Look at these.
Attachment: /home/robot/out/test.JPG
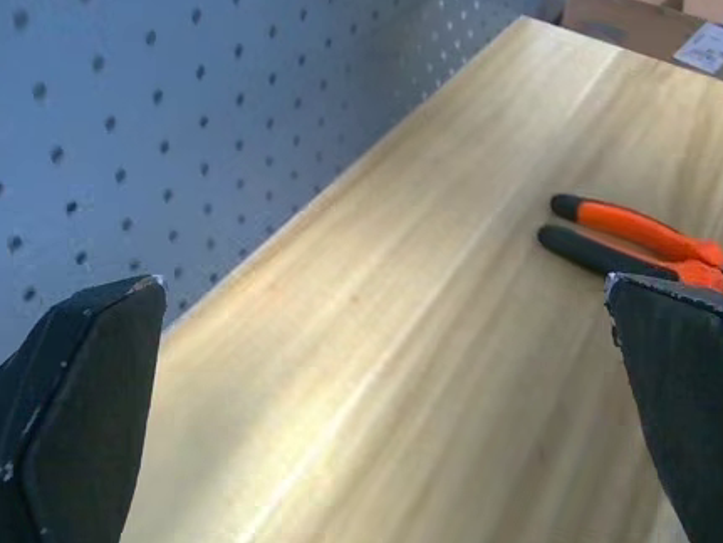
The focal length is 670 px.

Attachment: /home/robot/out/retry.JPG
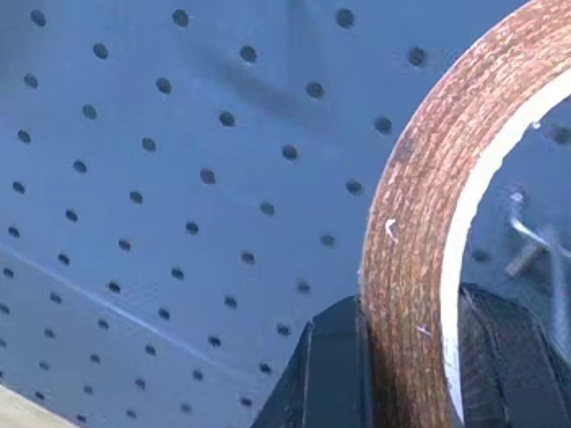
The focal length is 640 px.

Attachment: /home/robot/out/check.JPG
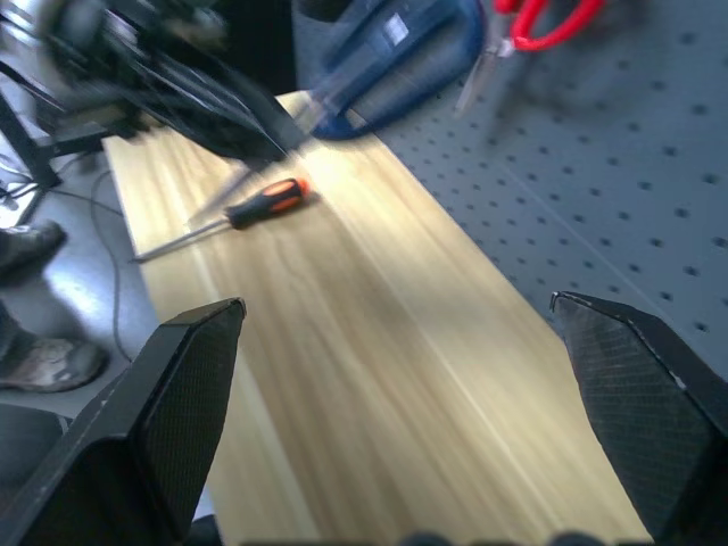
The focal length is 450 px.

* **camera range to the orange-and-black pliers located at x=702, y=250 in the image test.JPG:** 39 cm
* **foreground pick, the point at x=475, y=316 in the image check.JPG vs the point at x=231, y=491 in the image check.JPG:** the point at x=231, y=491 in the image check.JPG
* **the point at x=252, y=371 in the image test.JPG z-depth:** 33 cm
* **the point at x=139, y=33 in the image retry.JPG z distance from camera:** 23 cm
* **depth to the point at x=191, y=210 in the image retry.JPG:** 26 cm
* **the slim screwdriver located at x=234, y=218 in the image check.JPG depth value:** 43 cm
